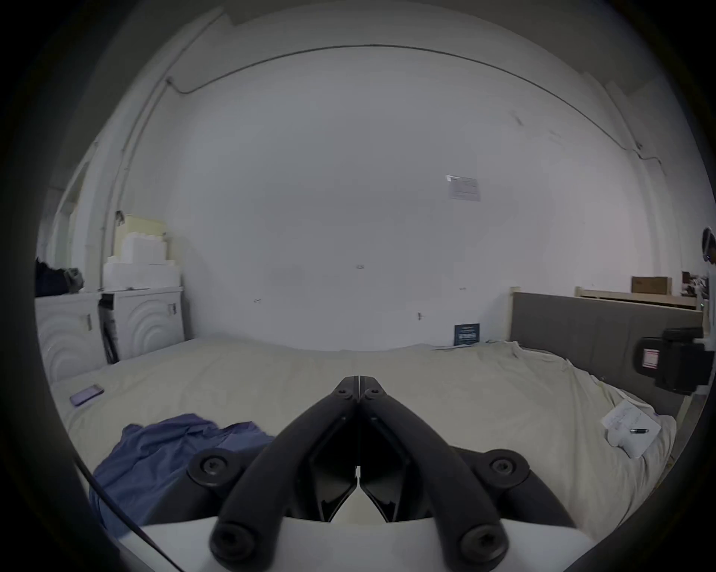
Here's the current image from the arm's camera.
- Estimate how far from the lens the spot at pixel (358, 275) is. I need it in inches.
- Roughly 46.6 inches
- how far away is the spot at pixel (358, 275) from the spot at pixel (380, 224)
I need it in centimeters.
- Roughly 31.8 centimeters
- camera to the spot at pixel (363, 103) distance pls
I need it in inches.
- Roughly 44.9 inches
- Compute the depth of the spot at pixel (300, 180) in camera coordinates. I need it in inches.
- Roughly 46.4 inches
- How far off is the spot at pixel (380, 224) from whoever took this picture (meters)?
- Roughly 1.171 meters
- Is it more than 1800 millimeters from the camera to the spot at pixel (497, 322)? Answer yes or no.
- No
